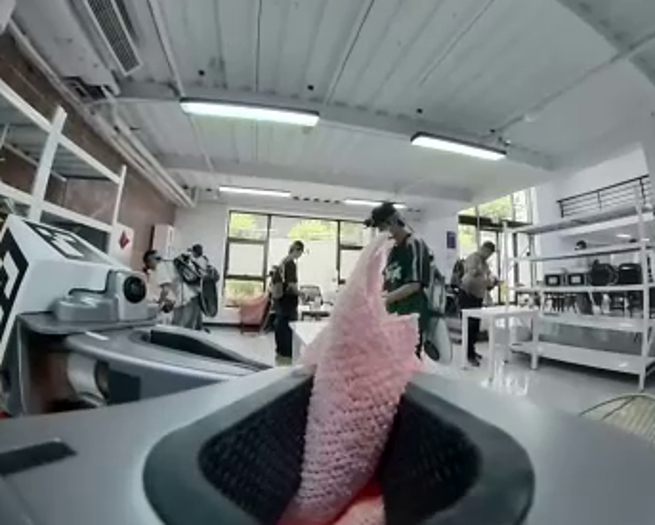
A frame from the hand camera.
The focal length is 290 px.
Input: distance camera the pink cloth at (356, 373)
No need to be exact.
Output: I'd estimate 0.1 metres.
Input: Please determine whether the spot at pixel (539, 146) is closer to the camera than the spot at pixel (411, 83).
Output: no
Input: What's the camera's distance to the spot at pixel (510, 338)? No need to be exact.
Output: Approximately 3.6 metres.
Input: Which of these is closer to the viewer: the spot at pixel (485, 191) or the spot at pixel (482, 20)?
Output: The spot at pixel (482, 20) sits closer.
Input: Tell me how far into the scene the spot at pixel (121, 182) sits, measured from the camera. No need to be exact.
Output: About 2.1 metres.
